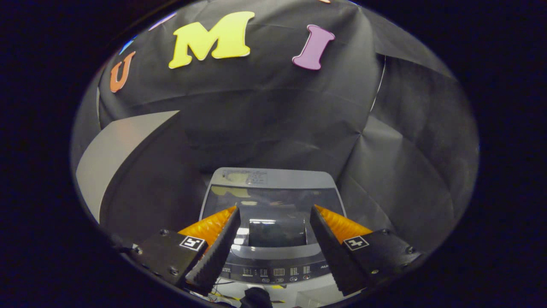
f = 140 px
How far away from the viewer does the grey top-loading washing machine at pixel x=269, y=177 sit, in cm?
The grey top-loading washing machine at pixel x=269, y=177 sits about 33.0 cm away.

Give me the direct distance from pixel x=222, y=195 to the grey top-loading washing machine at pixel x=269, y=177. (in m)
I get 0.128 m.

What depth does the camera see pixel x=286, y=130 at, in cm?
Its depth is about 73.3 cm.

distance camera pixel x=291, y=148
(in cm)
82.6 cm, roughly.

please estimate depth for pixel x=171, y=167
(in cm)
Around 23.7 cm.

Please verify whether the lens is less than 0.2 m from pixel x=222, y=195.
No.

